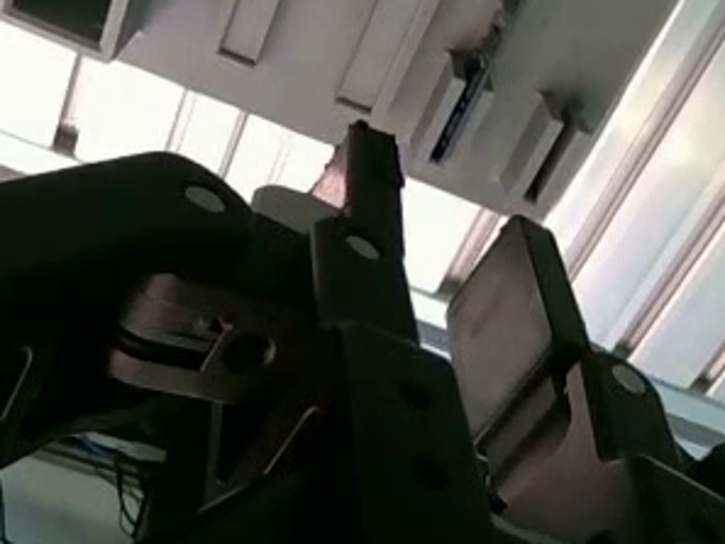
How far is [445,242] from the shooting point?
1.247 ft

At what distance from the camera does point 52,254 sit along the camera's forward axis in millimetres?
93

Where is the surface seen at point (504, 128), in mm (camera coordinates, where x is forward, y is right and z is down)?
(347, 51, -51)

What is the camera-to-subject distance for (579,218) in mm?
372

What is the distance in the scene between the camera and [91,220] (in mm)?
100

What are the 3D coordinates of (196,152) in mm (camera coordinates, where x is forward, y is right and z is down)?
(366, -62, -45)

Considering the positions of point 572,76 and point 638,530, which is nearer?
point 638,530

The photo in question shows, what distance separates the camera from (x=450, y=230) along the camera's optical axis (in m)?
0.377

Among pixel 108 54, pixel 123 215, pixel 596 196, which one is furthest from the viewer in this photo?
pixel 596 196

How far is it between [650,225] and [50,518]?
125.0 centimetres

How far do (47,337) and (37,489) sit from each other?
139.2cm

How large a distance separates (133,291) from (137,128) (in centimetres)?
26.9

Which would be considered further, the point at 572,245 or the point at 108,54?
the point at 572,245

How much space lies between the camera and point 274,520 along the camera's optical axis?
0.269ft

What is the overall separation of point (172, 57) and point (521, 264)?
8.69 inches

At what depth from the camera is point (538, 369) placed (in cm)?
13.2

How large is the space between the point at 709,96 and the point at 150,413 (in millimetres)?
285

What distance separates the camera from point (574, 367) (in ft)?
0.424

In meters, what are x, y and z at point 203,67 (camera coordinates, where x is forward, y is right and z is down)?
(0.340, -0.055, -0.071)

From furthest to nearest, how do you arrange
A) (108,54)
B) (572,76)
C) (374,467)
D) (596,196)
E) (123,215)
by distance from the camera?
(596,196)
(572,76)
(108,54)
(123,215)
(374,467)

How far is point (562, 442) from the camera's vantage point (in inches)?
4.75

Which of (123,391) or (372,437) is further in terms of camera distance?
(123,391)

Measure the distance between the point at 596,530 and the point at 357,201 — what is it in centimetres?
5.4
